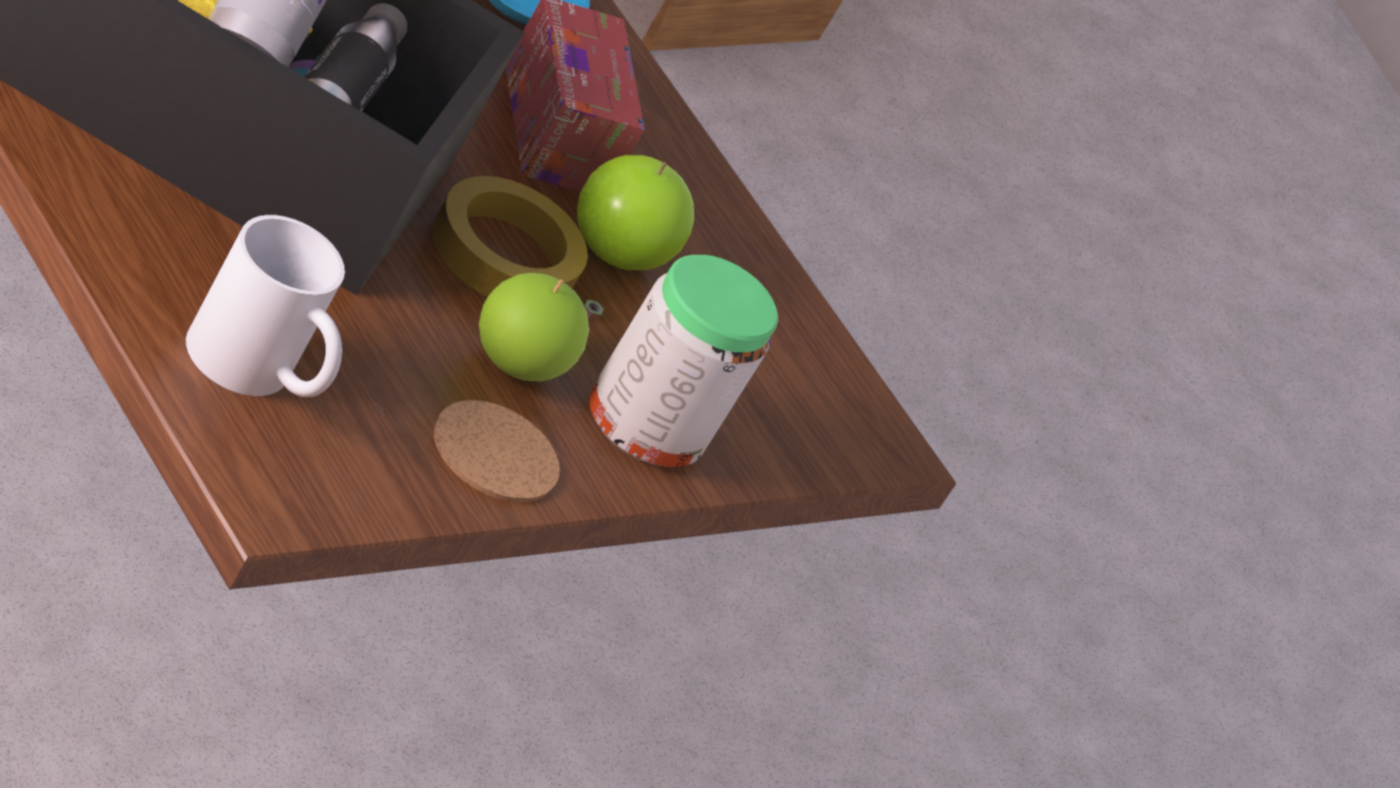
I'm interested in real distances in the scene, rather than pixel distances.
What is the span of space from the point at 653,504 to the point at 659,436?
0.046 metres

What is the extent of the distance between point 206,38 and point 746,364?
413 millimetres

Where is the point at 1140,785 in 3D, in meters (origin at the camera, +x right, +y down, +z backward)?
(0.432, 0.384, -4.505)

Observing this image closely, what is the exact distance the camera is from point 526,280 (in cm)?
306.1

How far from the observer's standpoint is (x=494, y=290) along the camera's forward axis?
3.070 metres

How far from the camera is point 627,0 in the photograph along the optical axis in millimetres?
5110

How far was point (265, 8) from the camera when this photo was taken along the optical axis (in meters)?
3.014

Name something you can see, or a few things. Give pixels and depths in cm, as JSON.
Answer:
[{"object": "box", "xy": [572, 94], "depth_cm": 323.3}, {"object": "jar", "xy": [684, 361], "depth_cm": 302.3}]

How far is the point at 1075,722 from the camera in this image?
4.531 metres

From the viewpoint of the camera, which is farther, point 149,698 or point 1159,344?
point 1159,344

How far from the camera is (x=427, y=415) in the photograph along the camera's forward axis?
9.892ft

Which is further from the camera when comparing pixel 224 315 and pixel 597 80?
pixel 597 80

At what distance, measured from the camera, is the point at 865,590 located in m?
4.532

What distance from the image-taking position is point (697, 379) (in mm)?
3030

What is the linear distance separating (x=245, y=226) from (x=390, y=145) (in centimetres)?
13.5

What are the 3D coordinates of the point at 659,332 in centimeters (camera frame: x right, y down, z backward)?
(-2.7, -4.0, -302.6)

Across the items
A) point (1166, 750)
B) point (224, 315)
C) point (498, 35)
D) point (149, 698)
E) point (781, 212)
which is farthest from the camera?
point (781, 212)

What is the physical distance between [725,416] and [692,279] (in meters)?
0.103
